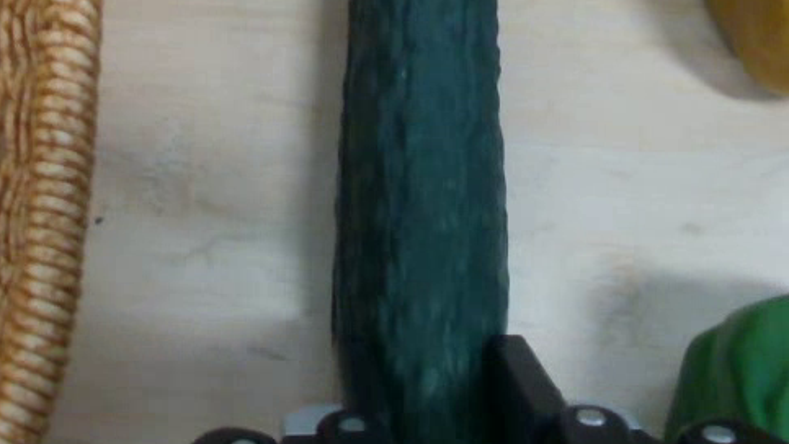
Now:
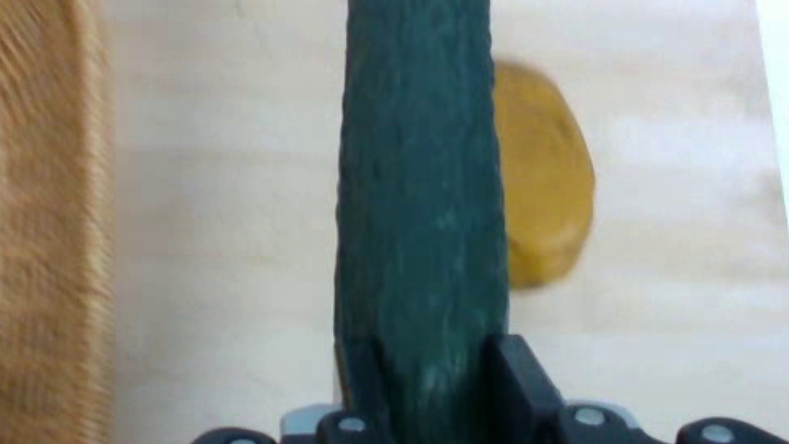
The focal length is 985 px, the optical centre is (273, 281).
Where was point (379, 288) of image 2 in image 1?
moved
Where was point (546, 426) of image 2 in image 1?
on the gripper
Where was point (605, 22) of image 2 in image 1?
out of view
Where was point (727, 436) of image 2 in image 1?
on the gripper
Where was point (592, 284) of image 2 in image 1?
out of view
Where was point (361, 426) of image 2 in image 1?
on the gripper
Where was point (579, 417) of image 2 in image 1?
on the gripper
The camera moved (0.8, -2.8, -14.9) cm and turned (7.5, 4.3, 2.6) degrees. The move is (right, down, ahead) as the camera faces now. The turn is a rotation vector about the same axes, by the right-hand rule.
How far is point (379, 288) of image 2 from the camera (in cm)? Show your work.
Same point in image 1: it moved, so can't triangulate
Depth ≈ 18.9 cm
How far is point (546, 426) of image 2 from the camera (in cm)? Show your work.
Same point in image 1: it moves with the camera, so can't triangulate
Depth ≈ 15.5 cm
